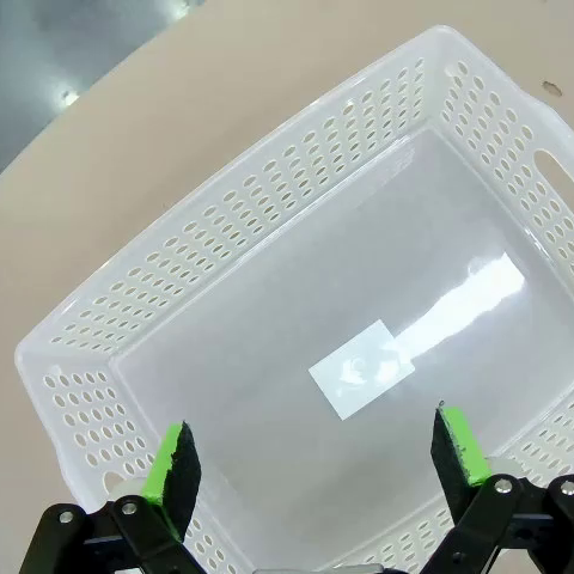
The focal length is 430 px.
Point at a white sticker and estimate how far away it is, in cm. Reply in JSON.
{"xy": [370, 364], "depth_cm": 23.7}
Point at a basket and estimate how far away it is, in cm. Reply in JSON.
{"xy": [423, 244], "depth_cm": 24.2}
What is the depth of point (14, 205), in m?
0.294
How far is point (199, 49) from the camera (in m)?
0.286
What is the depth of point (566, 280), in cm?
22.5
